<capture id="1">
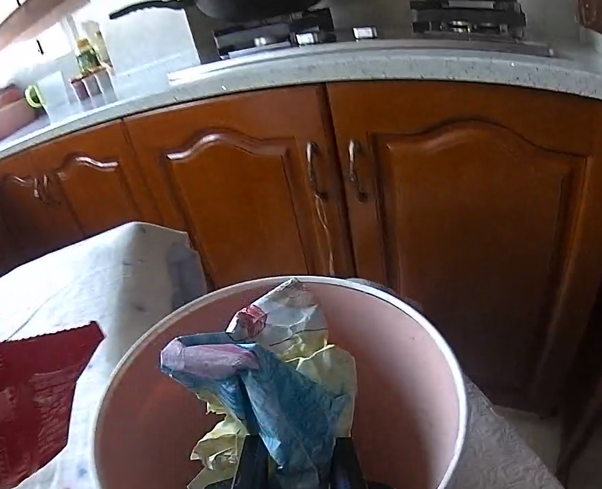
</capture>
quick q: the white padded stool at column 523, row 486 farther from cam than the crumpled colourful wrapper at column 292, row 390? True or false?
true
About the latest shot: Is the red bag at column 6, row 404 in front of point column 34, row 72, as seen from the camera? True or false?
true
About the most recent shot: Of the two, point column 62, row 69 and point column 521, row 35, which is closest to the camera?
point column 521, row 35
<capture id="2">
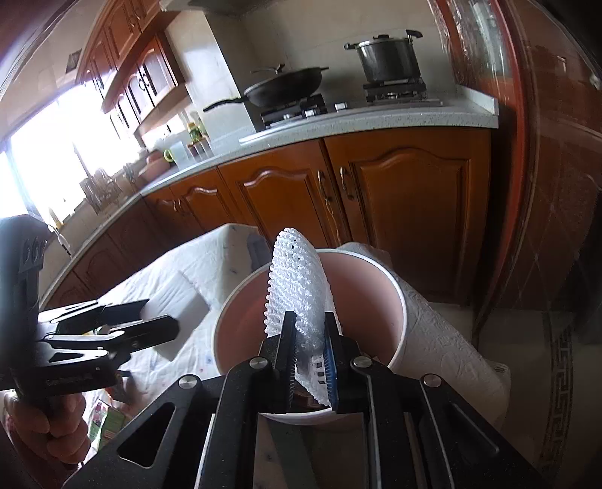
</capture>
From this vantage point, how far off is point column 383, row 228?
approximately 69.9 cm
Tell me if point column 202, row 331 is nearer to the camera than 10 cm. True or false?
false
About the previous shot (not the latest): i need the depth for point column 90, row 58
approximately 133.7 cm
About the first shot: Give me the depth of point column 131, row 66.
approximately 109.2 cm
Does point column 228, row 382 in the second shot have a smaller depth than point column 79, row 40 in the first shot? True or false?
true
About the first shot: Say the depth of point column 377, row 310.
approximately 25.7 cm
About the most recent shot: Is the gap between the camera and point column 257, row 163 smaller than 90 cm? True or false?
true
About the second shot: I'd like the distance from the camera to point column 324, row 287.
approximately 13.7 cm
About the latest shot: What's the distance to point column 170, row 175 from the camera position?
approximately 108.7 cm
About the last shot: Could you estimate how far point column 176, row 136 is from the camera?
approximately 143.5 cm
